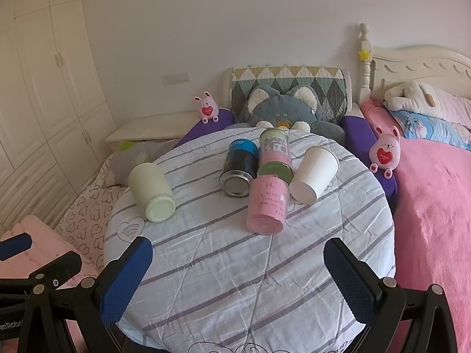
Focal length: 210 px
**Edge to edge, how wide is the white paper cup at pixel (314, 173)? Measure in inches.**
2.3 in

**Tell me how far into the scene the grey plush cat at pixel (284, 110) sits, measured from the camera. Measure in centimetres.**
Roughly 94.7 cm.

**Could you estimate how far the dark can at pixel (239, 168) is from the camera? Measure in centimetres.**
35.2 cm, roughly.

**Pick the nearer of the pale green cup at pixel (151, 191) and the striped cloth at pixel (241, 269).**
The nearer one is the striped cloth.

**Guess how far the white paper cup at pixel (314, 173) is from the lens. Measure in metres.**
0.315 m, roughly.

